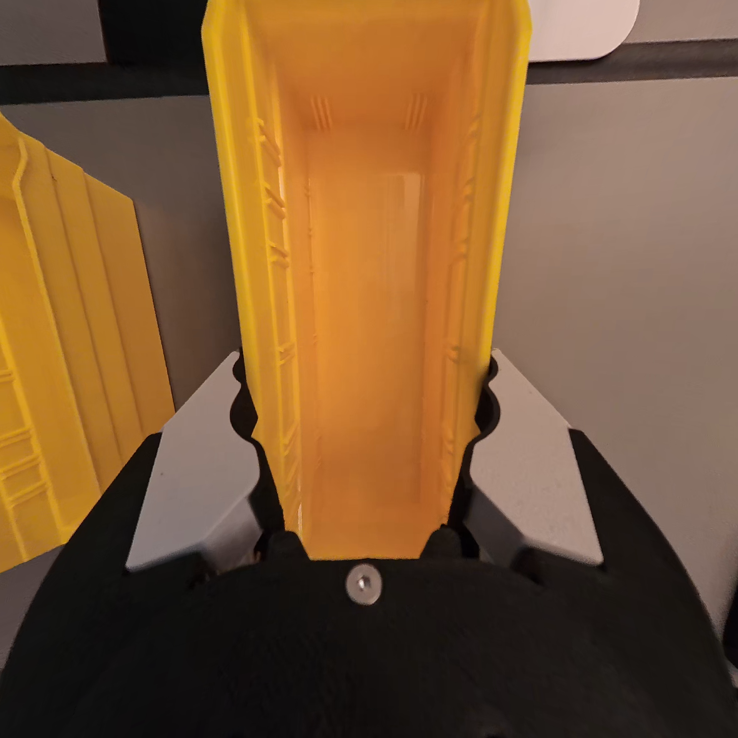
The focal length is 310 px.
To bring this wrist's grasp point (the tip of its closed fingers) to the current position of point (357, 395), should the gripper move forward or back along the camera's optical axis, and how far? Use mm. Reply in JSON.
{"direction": "forward", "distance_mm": 68}

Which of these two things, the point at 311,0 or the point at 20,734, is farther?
the point at 311,0

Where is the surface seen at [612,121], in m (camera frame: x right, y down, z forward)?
(0.187, -0.190, 0.238)

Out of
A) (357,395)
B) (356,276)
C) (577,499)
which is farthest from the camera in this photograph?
(357,395)

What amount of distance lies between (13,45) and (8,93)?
0.034m

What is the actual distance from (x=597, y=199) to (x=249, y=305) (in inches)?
11.27

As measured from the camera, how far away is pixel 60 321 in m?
0.180

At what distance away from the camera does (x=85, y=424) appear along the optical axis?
0.628 feet

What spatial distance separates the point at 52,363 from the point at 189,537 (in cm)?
31.0

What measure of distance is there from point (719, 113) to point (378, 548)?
16.01 inches

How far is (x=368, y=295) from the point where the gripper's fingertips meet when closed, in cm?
6.1

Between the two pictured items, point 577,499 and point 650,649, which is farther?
point 577,499

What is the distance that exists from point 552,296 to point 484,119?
188mm

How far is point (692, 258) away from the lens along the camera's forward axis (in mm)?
255

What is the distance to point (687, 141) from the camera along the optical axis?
239mm

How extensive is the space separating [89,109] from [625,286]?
0.457 metres

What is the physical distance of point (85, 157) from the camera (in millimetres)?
252

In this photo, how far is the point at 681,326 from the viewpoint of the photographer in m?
0.266

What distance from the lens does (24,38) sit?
0.237 m

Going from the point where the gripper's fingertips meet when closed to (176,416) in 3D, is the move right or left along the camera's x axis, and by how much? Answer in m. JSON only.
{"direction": "left", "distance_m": 0.055}

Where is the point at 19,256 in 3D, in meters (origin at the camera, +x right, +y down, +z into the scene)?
(-0.273, -0.088, 0.242)

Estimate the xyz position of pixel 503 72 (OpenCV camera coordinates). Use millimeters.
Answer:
(46, -101, 106)

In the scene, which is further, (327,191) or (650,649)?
(327,191)

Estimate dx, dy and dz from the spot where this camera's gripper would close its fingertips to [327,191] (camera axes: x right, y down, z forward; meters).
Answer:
(-0.024, -0.094, 0.034)

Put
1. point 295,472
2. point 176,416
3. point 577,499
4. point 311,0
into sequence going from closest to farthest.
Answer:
1. point 577,499
2. point 176,416
3. point 311,0
4. point 295,472

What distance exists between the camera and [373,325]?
0.684 ft

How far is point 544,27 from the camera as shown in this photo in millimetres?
224
